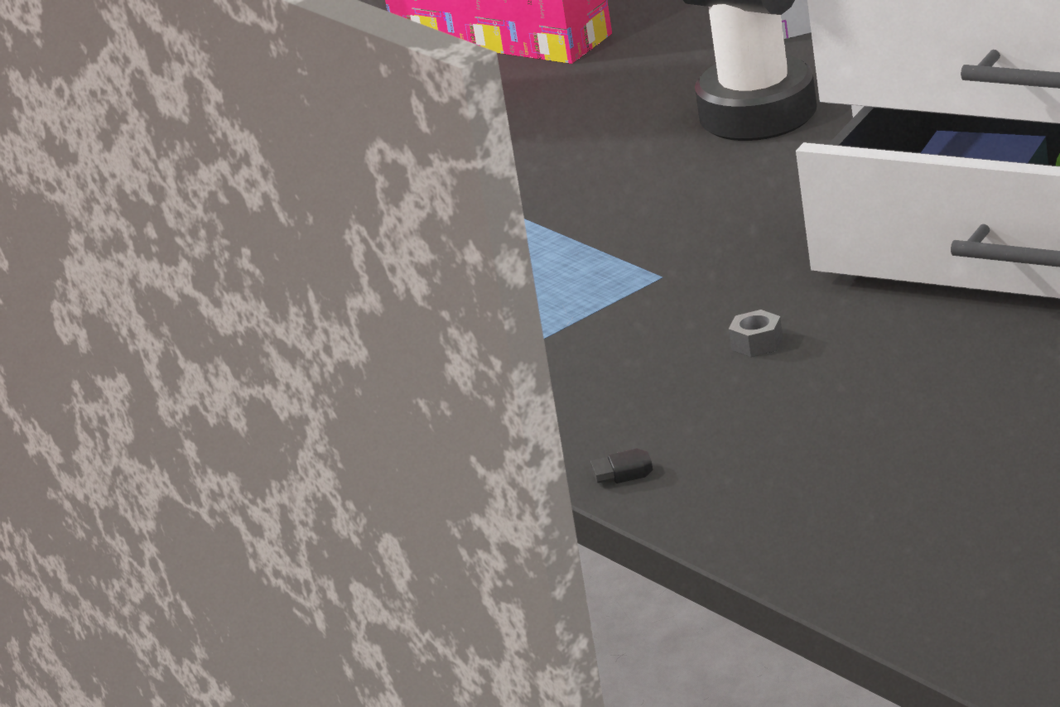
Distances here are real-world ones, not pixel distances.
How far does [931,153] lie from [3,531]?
0.802 metres

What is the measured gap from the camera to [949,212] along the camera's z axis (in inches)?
107.23

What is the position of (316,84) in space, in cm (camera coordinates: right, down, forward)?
(-9.9, -12.5, 185.2)

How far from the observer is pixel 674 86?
123.71 inches

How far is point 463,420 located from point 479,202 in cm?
13.5

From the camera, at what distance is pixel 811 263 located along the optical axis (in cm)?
280.1

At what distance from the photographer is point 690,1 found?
3.020 m

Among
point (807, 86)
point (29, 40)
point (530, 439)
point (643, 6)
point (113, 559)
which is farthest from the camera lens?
point (643, 6)

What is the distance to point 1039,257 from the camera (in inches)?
104.86

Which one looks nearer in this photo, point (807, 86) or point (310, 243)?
point (310, 243)

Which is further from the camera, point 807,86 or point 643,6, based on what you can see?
point 643,6

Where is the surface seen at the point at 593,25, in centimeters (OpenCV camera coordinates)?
(5.1, -26.5, 322.4)

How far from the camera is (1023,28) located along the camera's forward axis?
105.40 inches

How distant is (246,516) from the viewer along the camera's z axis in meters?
2.094

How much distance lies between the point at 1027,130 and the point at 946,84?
0.552ft

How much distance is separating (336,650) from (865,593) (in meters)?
0.482

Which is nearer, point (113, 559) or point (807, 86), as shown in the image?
point (113, 559)

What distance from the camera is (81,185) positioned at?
82.23 inches

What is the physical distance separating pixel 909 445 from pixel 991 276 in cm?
19.0

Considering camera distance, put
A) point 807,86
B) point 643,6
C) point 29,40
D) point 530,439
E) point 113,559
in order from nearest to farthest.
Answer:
point 530,439, point 29,40, point 113,559, point 807,86, point 643,6

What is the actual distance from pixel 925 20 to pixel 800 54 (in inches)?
17.85

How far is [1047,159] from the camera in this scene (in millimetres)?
2881

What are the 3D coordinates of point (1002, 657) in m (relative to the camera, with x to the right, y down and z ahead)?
(0.280, 0.180, 2.362)
